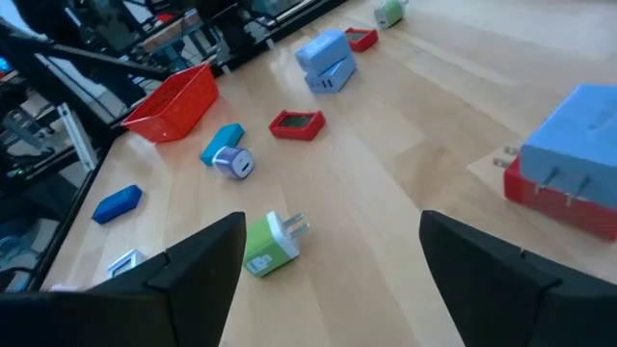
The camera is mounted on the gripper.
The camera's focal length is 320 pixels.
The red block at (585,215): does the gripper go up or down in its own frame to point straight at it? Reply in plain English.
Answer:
To aim directly at the red block at (585,215), the end effector must shift, in its own frame, down.
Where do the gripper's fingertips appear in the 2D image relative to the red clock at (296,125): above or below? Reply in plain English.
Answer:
The gripper's fingertips appear below the red clock at (296,125) in the 2D image.
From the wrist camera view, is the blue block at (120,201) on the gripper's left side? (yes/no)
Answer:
yes
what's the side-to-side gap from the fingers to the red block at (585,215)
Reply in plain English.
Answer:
Taken left-right from the claw, the red block at (585,215) is located 13.6 cm to the right.
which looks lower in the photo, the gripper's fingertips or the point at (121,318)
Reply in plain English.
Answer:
In the photo, the point at (121,318) appears lower than the gripper's fingertips.
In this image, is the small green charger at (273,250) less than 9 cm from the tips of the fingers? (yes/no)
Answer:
no
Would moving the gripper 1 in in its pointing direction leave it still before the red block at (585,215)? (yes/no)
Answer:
yes
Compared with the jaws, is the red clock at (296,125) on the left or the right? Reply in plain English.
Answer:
With the gripper as reference, the red clock at (296,125) sits to the left.
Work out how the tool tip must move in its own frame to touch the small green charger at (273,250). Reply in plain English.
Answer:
Measured from the fingertips in the gripper frame, the small green charger at (273,250) lies 3.6 cm to the left, 7.7 cm down and 9.9 cm forward.
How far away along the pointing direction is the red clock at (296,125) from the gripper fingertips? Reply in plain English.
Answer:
The forward offset of the red clock at (296,125) from the gripper's fingertips along the approach axis is 26.3 cm.
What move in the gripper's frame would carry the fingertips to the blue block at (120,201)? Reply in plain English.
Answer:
Using the gripper's own axes, the move from the fingertips to the blue block at (120,201) is 25.9 cm to the left, 12.5 cm down and 27.7 cm forward.
